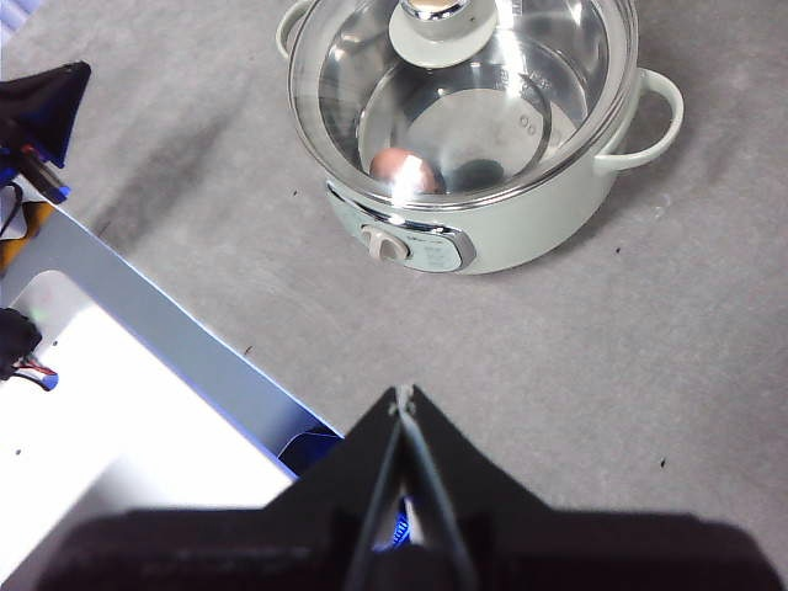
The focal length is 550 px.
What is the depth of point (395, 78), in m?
0.502
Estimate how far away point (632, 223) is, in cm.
46.1
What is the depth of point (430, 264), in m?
0.419
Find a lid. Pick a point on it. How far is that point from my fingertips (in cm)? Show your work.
Where the fingertips would meet: pixel (403, 400), depth ≈ 13.4 cm
Lid: pixel (456, 113), depth ≈ 50.6 cm
Ahead = object depth − fingertip depth = 50.6 − 13.4 = 37.2 cm
Right of the fingertips ≈ 4.8 cm
Down from the fingertips ≈ -19.0 cm
Straight-line distance = √(ahead² + right² + down²) = √(37.2² + 4.8² + (-19.0)²) = 42.0 cm
